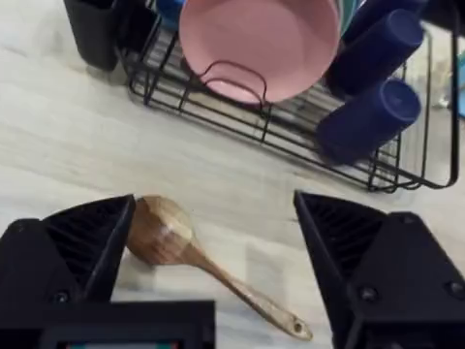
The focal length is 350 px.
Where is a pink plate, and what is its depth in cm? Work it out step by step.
Position in the image: (260, 44)
Edge pixels: (183, 51), (335, 51)
Span in pixels = 335 - 183 = 152 px
Actual span ≈ 17.3 cm
Distance = focal length · actual span / span in pixels = 350 · 17.3 / 152 = 39.8 cm
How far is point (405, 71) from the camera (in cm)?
55.6
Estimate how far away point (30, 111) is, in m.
0.40
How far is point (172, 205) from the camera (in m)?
0.39
